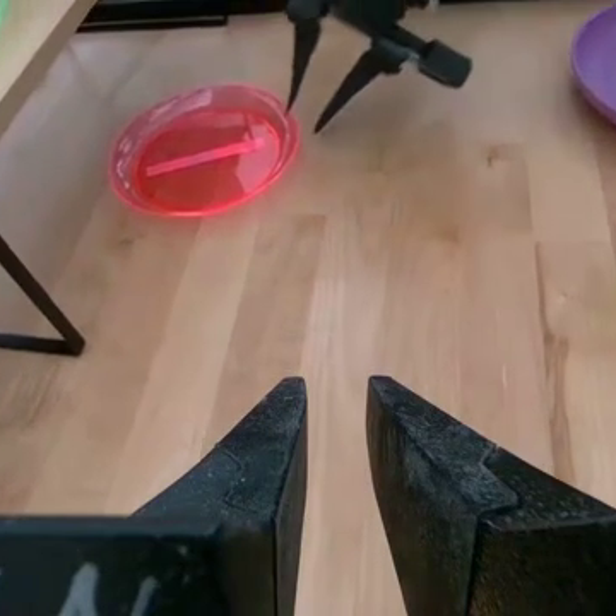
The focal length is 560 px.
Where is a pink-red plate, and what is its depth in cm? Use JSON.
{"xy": [204, 153], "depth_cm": 46.0}
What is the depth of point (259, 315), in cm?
36.1
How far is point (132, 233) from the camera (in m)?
0.42
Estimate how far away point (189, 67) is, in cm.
53.9
